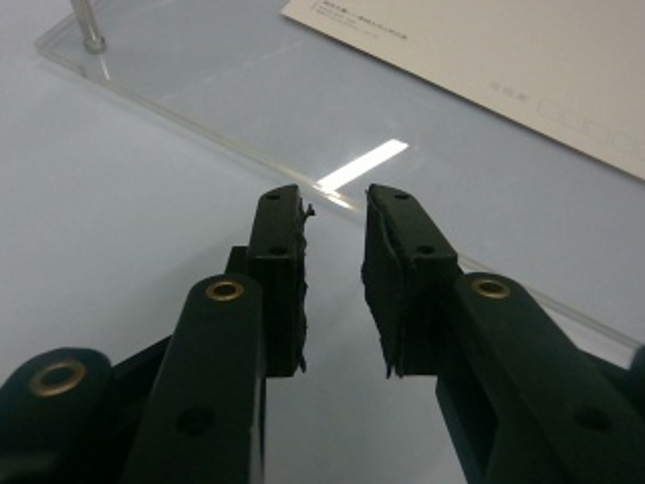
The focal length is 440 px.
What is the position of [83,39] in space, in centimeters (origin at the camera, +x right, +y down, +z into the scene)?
(-9.2, -7.8, 16.4)

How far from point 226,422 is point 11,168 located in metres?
0.13

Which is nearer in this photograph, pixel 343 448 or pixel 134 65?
pixel 343 448

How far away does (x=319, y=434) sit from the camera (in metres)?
0.11

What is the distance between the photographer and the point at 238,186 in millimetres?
145

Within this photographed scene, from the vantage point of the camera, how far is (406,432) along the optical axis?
0.12 m

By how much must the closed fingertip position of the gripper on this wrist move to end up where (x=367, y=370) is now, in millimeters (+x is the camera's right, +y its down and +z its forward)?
(12, 40, 15)

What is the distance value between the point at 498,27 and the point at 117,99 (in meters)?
0.17

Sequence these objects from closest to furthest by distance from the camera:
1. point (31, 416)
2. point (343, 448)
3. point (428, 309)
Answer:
point (31, 416) < point (428, 309) < point (343, 448)

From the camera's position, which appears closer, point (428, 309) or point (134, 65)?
point (428, 309)

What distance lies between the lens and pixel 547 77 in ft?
0.64

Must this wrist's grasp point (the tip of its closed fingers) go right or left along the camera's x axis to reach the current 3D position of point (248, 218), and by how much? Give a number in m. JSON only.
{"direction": "left", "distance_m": 0.024}

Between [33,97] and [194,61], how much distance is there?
0.193ft

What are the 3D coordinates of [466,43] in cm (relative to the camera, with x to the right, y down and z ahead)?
(6.4, -8.9, 19.8)

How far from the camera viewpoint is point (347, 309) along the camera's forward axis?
0.427 feet

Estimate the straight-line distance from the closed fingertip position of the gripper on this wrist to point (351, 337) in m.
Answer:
0.04

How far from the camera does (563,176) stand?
6.79 inches

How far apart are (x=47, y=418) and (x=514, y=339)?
6.3 centimetres

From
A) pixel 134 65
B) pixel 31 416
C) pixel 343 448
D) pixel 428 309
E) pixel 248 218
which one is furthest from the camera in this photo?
pixel 134 65

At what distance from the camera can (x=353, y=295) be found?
0.436 feet

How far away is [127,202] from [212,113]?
0.05 meters

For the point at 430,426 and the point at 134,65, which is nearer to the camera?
the point at 430,426

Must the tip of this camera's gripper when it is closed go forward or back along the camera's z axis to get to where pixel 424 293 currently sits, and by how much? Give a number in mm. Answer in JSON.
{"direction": "back", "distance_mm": 26}

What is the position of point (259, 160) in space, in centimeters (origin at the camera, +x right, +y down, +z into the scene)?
(-2.2, -2.8, 15.0)

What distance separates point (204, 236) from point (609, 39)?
215mm

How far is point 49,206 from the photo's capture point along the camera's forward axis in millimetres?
131

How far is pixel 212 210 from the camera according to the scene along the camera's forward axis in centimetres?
14.0
